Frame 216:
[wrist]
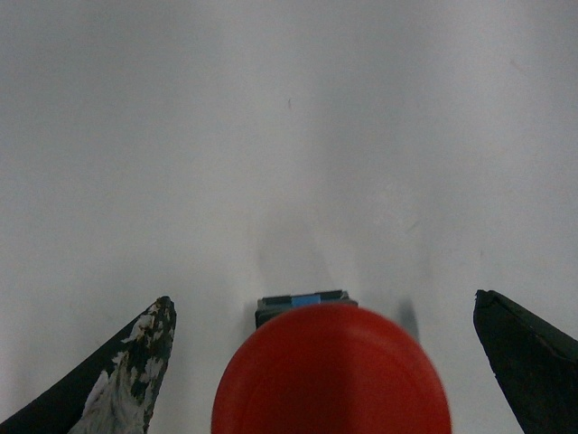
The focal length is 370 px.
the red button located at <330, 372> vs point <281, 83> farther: point <281, 83>
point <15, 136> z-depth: 0.137 metres
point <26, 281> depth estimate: 0.127 metres
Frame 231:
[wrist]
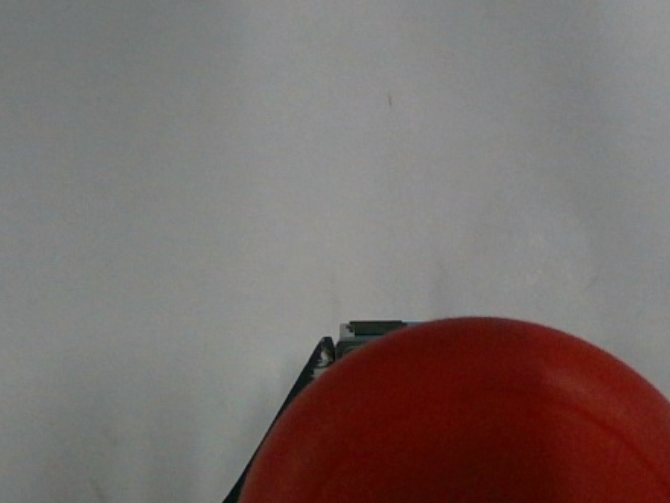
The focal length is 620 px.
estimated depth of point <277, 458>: 0.069 metres
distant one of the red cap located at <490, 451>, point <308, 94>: point <308, 94>
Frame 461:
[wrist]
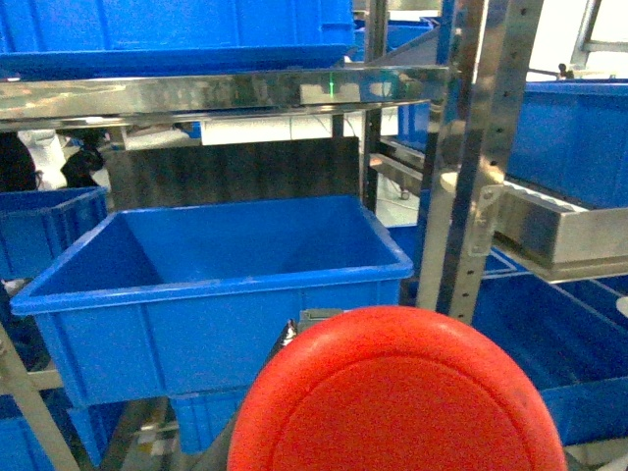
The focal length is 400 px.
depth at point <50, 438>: 0.681 metres
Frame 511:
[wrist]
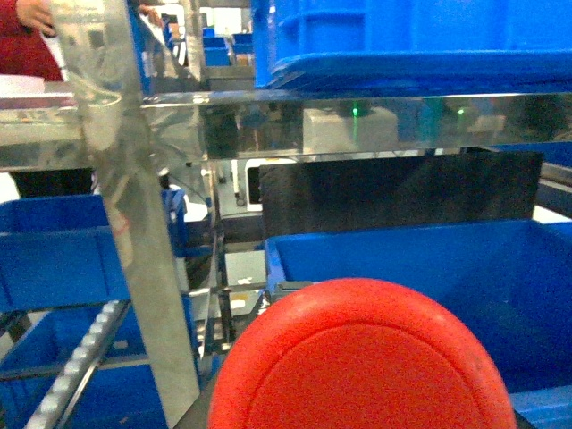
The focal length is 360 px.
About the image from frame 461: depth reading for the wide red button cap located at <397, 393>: 0.069 metres
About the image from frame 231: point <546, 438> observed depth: 0.064 metres
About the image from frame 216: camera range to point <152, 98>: 0.141 metres
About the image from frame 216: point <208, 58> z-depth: 0.145 metres
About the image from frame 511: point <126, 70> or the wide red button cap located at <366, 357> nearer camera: the wide red button cap located at <366, 357>
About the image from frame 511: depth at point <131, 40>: 0.188 metres
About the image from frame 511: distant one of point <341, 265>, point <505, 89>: point <341, 265>
